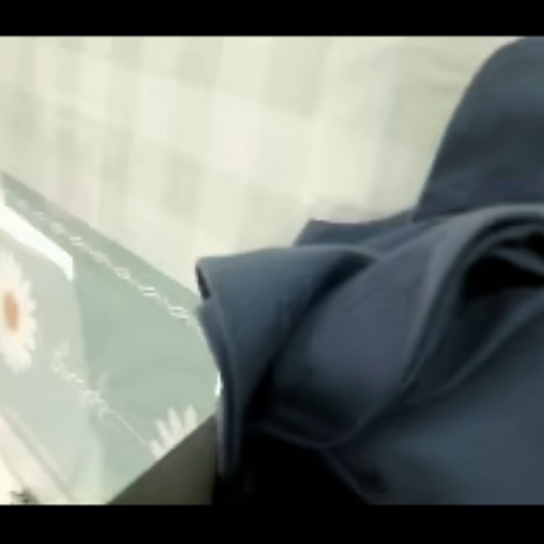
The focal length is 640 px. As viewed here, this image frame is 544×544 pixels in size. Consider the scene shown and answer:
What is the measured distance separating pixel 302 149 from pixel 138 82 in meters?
0.156

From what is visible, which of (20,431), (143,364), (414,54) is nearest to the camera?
(414,54)

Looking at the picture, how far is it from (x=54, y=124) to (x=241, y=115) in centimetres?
23.4

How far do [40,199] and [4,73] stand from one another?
12.4 cm

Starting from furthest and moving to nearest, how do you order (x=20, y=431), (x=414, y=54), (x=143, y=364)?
(x=20, y=431), (x=143, y=364), (x=414, y=54)

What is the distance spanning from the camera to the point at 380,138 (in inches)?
11.13

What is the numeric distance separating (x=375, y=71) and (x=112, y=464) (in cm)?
37.8

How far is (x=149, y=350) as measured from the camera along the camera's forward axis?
0.447m

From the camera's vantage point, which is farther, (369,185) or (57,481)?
(57,481)

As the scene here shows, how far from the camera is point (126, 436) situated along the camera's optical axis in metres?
0.488

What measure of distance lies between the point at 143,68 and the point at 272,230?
153mm

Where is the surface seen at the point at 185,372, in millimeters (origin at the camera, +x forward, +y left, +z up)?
(416, 57, -66)

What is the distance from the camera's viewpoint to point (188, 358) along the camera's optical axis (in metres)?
0.413

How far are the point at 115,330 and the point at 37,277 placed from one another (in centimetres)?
14.6

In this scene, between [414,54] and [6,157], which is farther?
[6,157]

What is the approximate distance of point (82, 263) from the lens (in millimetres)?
509

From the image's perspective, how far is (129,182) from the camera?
439 millimetres

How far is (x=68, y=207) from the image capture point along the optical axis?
1.686ft

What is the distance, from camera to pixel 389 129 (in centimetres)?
27.9

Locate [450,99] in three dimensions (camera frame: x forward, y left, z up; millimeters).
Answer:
(258, -69, 67)

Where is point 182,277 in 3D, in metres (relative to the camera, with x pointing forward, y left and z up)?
(0.407, 0.057, -0.004)

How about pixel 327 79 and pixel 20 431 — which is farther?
pixel 20 431

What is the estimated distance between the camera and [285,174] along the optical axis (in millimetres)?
327
